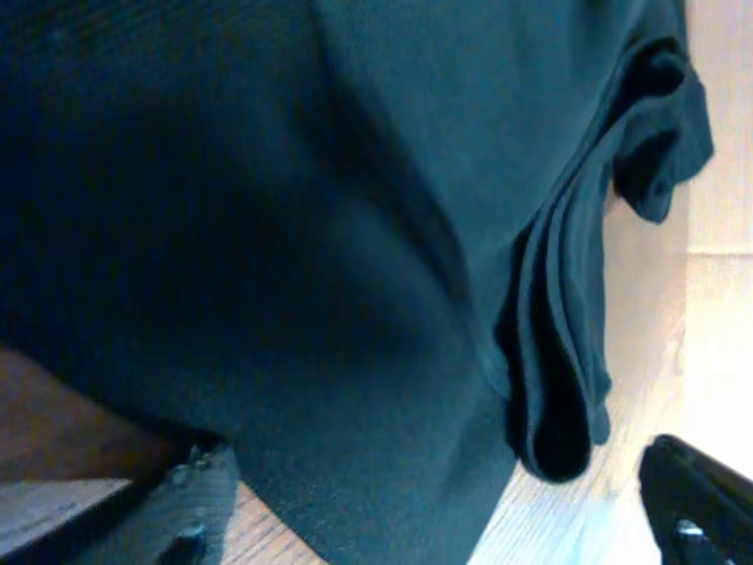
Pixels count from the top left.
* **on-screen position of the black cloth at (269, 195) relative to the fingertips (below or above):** above
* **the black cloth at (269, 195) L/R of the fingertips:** left
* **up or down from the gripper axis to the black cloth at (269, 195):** up
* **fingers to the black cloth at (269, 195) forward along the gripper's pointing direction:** 2.6 centimetres
